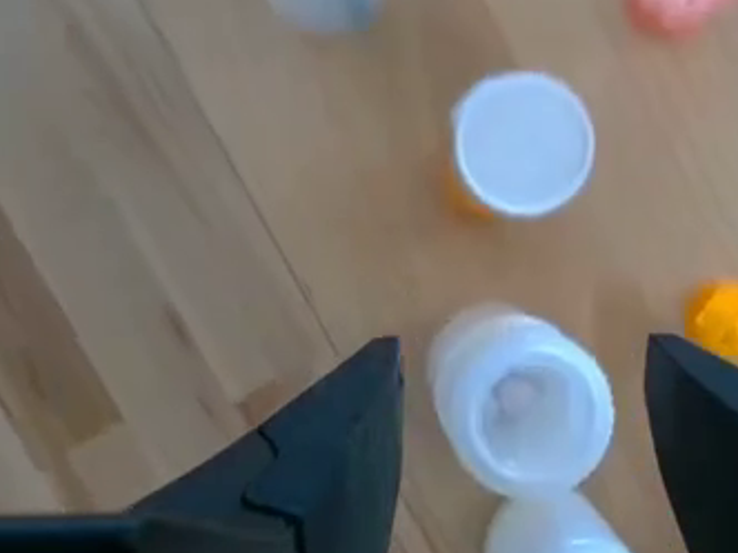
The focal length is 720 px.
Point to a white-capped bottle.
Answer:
(519, 394)

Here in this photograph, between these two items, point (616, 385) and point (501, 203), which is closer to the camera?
point (501, 203)

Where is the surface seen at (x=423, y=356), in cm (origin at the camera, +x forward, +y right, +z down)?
(18.9, 1.5, 2.1)

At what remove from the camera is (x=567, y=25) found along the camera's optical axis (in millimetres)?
184

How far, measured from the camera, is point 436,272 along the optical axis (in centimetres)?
18.8

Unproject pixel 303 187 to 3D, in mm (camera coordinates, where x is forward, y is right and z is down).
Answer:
(187, -16, -23)

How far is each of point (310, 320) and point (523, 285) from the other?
0.535 feet

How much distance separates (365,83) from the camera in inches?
7.31

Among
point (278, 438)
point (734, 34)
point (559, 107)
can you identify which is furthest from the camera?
point (734, 34)

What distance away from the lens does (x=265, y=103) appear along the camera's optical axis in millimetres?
186

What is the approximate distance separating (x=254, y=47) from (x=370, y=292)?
0.069 metres

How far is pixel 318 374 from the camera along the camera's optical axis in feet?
1.108

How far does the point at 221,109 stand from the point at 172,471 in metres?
0.206

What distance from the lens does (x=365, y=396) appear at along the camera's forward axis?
8.4cm

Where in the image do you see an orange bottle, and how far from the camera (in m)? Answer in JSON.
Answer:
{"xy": [519, 149], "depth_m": 0.126}

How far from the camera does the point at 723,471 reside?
0.077 metres

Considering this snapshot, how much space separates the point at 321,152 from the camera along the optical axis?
187mm
